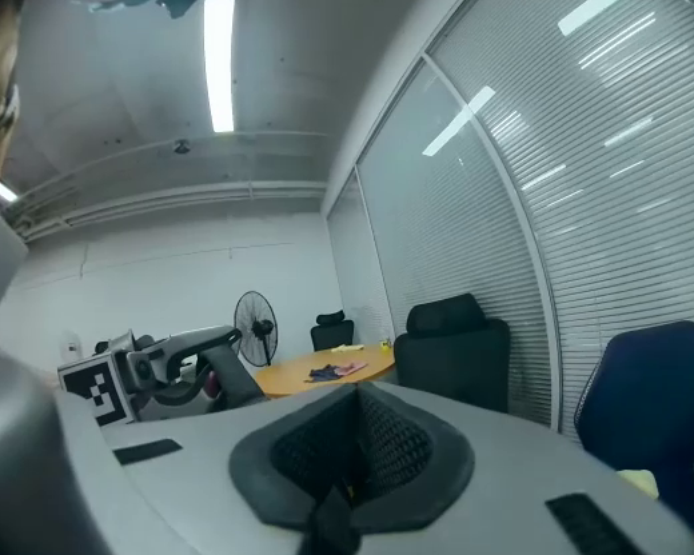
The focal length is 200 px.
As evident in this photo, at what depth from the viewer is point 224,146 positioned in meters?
2.199

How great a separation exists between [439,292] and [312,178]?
240.6 cm

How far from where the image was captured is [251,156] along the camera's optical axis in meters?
2.514

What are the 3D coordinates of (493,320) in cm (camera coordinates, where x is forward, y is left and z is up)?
(72.4, -62.0, -18.6)

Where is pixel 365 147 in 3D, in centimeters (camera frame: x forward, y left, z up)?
(157.7, -14.2, 113.5)

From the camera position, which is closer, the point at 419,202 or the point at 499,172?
the point at 499,172

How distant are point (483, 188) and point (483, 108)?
0.377m

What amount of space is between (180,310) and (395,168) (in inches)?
112.57

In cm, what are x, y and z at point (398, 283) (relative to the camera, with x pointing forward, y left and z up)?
(142.9, -37.2, -4.3)

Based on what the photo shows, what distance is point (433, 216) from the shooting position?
105.0cm

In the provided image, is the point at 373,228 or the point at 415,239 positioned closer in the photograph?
the point at 415,239

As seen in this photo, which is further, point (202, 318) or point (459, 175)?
point (202, 318)

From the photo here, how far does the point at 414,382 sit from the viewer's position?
0.807 metres

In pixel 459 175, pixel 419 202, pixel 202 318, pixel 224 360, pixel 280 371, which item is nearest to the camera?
pixel 224 360

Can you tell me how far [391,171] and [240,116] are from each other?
220.7 cm

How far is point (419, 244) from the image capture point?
117.9 cm

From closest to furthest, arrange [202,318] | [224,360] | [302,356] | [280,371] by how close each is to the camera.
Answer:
1. [224,360]
2. [280,371]
3. [302,356]
4. [202,318]

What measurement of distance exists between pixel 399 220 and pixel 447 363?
95.4 cm

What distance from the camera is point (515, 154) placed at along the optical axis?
0.561 metres

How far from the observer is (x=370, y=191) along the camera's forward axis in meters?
1.623

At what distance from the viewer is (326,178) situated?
2528 millimetres

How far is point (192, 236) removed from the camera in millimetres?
2395

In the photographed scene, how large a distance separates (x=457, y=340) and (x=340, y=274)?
1.816 metres
